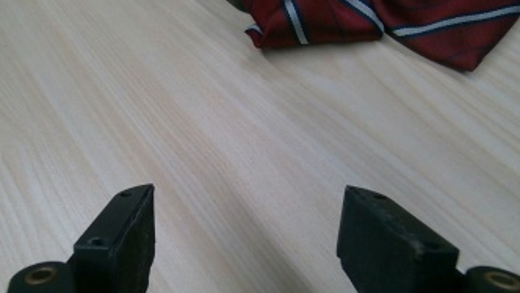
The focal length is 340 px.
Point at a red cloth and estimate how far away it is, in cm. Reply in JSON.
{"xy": [450, 27], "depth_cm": 17.0}
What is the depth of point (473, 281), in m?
0.064
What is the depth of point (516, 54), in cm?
16.8
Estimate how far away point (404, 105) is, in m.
0.168
